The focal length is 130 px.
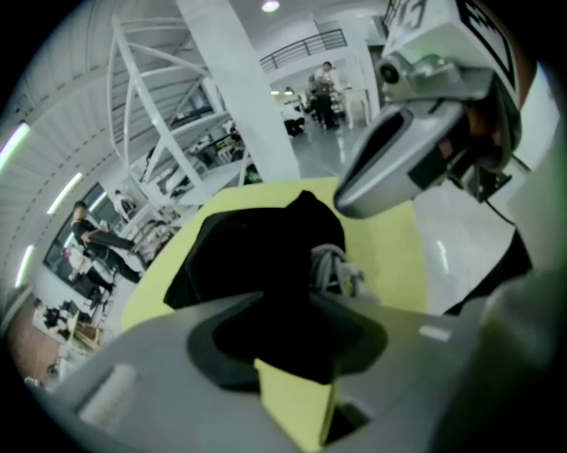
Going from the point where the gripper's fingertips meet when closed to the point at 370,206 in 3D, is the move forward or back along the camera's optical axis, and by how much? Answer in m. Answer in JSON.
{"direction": "back", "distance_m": 0.025}

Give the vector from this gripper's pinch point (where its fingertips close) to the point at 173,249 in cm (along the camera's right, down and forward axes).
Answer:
(-35.6, 2.0, 23.4)

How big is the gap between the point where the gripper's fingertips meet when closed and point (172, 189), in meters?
1.415

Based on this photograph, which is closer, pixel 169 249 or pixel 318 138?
pixel 169 249

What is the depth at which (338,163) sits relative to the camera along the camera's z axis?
3.914 ft

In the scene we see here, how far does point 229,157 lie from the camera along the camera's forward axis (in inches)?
138.07

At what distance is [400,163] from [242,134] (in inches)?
40.20

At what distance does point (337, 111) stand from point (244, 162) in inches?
149.36

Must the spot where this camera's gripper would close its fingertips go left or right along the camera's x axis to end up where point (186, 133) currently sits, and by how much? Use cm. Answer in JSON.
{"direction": "left", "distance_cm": 62.5}

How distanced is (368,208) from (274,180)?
3.300 ft

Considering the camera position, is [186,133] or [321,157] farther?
[321,157]

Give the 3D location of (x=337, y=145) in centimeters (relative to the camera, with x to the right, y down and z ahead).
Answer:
(72.5, -110.7, 158.1)

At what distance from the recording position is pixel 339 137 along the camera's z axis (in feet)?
6.012

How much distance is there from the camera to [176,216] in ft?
8.071

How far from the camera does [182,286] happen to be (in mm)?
215

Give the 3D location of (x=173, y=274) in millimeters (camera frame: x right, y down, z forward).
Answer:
(-280, 121, 268)

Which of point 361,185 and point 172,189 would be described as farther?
point 172,189

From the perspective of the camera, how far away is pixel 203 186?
26.64 inches

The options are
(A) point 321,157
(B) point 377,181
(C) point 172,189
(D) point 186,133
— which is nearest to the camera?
(B) point 377,181

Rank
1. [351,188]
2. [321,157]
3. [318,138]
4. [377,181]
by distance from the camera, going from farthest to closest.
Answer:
[318,138] → [321,157] → [351,188] → [377,181]

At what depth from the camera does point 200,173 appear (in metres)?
1.147

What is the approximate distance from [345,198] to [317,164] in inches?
56.05

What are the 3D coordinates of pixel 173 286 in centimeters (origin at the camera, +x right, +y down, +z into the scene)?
(-23.4, 12.5, 21.9)

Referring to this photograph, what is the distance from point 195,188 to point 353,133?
2.482m

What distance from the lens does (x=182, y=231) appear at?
0.399 metres

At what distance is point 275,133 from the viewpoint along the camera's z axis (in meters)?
0.814

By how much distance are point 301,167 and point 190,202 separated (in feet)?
3.732
